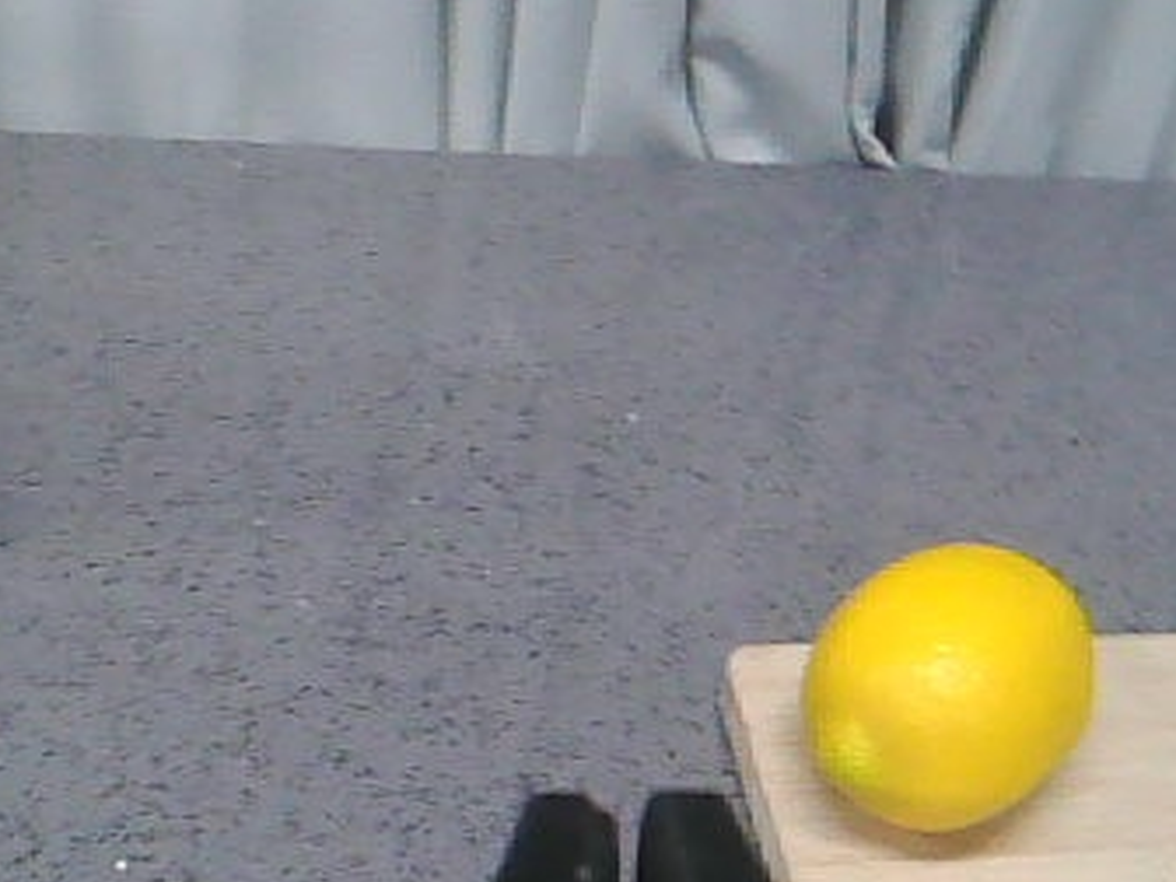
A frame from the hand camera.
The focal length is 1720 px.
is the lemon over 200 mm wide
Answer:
nope
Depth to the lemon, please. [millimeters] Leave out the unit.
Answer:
408
